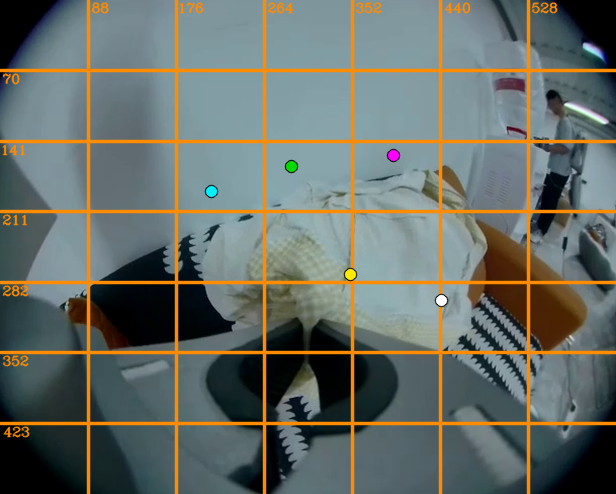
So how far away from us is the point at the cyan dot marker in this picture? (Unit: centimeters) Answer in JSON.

{"estimate_cm": 25.4}

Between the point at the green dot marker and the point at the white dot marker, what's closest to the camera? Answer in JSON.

{"estimate": "point at the white dot marker"}

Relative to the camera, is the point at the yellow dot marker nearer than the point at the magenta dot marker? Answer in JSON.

{"estimate": true}

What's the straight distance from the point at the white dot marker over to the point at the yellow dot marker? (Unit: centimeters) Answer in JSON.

{"estimate_cm": 15.8}

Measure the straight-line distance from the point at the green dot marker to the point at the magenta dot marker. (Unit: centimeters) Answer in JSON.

{"estimate_cm": 28.7}

